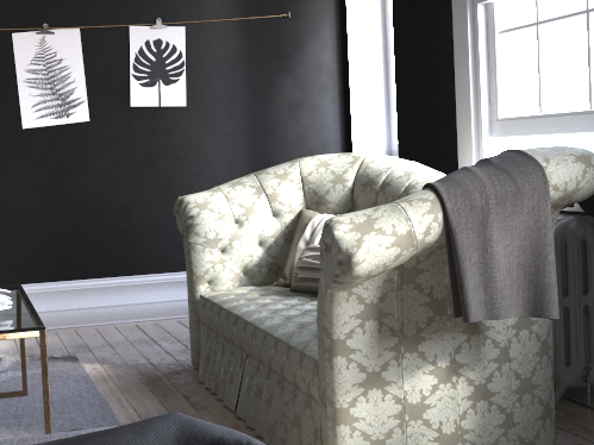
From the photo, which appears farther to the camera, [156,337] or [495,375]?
[156,337]

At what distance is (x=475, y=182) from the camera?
11.5 ft

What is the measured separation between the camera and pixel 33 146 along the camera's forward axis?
23.7 feet

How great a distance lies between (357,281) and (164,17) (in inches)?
177

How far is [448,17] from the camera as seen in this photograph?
20.5 feet

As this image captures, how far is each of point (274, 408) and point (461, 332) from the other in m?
0.90

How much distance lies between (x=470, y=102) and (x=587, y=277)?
141 cm

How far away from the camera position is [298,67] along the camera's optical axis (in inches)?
306

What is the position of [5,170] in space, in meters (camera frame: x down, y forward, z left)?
(-0.36, 7.16, 2.01)

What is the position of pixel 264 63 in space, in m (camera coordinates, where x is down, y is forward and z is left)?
(-1.16, 7.70, 0.24)

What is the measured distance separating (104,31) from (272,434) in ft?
13.2

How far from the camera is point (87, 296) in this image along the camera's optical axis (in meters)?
7.36

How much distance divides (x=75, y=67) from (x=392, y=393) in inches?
173

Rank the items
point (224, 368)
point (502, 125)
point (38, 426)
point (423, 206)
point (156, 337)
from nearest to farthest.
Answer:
point (423, 206) → point (38, 426) → point (224, 368) → point (502, 125) → point (156, 337)

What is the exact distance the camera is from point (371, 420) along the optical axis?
11.9 ft

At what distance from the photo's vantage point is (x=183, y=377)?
5542mm

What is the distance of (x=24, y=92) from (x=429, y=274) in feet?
14.3

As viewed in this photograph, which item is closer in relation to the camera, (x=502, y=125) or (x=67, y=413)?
(x=67, y=413)

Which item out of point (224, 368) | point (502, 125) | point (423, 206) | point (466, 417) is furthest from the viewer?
point (502, 125)

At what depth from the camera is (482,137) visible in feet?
18.8

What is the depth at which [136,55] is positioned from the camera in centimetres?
739

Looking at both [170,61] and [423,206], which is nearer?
[423,206]

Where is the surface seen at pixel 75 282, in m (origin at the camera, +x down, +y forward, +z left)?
(0.42, 7.35, 1.55)
